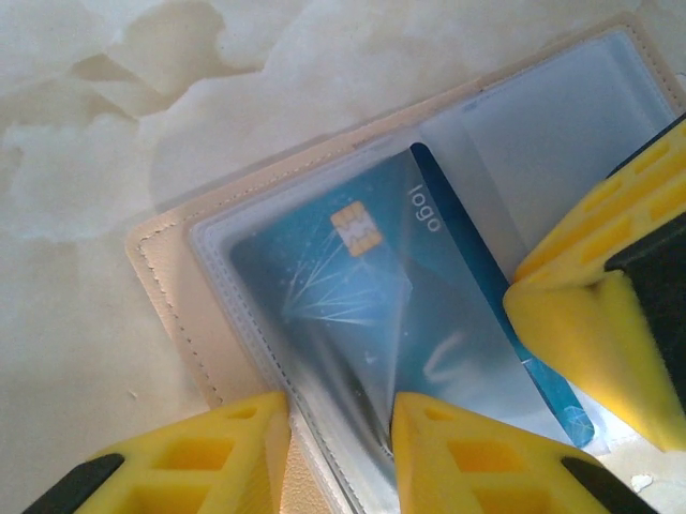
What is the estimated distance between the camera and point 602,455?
0.110 metres

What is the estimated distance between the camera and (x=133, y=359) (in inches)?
3.76

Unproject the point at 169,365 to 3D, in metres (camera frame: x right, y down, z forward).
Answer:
(-0.038, 0.024, 0.097)

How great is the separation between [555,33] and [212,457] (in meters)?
0.150

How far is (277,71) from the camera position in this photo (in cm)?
11.3

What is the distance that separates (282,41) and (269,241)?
2.22 inches

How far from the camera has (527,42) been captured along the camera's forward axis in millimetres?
128

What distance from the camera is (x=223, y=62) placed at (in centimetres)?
11.0

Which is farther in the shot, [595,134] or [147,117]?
[595,134]

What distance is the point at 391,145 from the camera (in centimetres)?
11.5

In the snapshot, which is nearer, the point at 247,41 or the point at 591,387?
the point at 591,387

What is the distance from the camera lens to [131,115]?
0.104 meters

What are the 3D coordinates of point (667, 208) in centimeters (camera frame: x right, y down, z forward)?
(5.3, -0.8, 6.6)

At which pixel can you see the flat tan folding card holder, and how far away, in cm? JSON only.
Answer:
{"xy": [161, 268], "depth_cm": 10.0}

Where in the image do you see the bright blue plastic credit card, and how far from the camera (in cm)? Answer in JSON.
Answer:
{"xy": [354, 289], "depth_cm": 10.1}

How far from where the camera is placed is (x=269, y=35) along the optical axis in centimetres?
11.4

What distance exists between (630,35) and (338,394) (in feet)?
0.480

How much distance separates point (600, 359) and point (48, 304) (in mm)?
113
